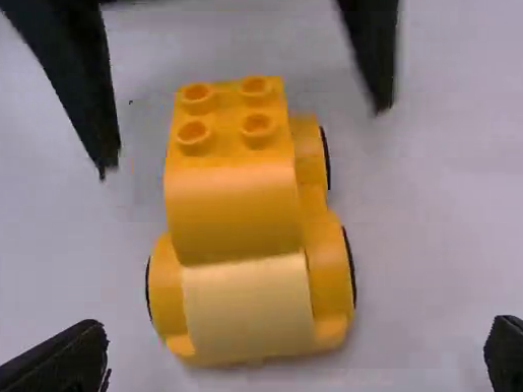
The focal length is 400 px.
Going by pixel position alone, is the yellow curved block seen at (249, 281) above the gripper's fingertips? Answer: yes
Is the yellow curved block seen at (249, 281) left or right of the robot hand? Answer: left
